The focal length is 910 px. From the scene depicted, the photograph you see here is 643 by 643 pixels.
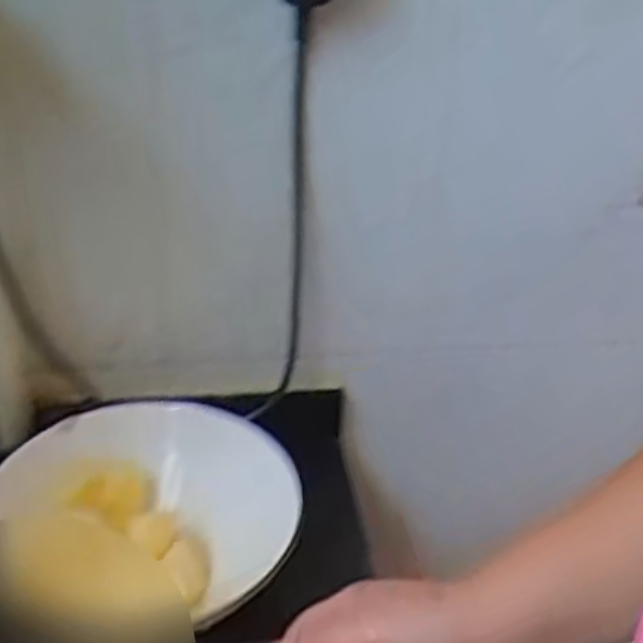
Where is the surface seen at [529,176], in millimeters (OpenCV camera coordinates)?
(150, -105, 658)

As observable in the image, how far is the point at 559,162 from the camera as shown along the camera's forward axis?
66.1 cm

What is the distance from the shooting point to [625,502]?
47.2cm

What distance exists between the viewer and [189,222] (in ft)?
2.140

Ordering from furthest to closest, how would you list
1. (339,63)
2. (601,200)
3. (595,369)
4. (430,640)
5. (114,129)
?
(595,369)
(601,200)
(114,129)
(339,63)
(430,640)

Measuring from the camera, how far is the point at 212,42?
22.39 inches

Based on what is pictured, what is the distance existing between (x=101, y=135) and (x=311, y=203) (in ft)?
0.503

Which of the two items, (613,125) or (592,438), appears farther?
(592,438)

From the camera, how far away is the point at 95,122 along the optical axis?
618mm

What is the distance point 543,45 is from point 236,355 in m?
0.315

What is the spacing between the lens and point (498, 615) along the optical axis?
0.448 m

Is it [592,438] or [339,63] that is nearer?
[339,63]

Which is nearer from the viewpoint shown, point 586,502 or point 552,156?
point 586,502

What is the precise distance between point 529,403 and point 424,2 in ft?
1.176

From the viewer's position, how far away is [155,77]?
0.556m

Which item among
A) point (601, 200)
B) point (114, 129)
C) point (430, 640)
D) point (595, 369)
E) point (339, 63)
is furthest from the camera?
point (595, 369)

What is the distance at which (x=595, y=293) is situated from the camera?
0.730 meters

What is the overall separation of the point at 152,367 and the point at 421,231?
22.6cm

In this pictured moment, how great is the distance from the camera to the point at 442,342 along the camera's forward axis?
718 mm

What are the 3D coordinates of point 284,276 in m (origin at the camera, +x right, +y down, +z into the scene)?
(-0.029, -0.035, 0.705)

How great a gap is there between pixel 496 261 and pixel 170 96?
0.274 metres

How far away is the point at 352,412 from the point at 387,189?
20.1 cm

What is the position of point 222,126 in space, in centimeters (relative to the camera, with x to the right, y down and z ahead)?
(-6.7, -13.2, 61.1)
